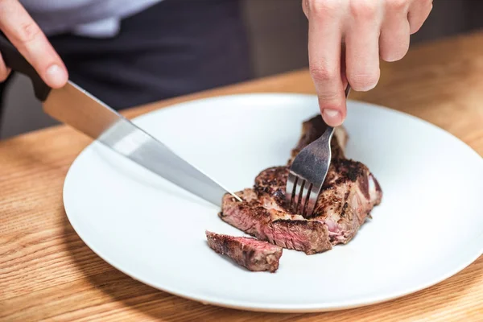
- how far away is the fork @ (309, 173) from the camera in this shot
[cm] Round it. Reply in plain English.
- The range from the camera to the fork @ (309, 173) is 58 centimeters.
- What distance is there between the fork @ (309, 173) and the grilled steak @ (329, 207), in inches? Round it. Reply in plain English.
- The direct distance between the fork @ (309, 173) and the grilled steak @ (329, 207) works out to 1 inch.
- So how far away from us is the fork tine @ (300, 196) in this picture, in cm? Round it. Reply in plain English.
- Seen from the camera, the fork tine @ (300, 196) lies at a depth of 57 centimeters.
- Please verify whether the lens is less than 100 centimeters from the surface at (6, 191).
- Yes
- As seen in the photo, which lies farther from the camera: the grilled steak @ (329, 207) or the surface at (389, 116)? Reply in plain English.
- Between the grilled steak @ (329, 207) and the surface at (389, 116), the greater distance from the camera belongs to the surface at (389, 116).
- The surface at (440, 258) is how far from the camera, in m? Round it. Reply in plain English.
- The z-distance from the camera to the surface at (440, 258) is 0.52 meters.
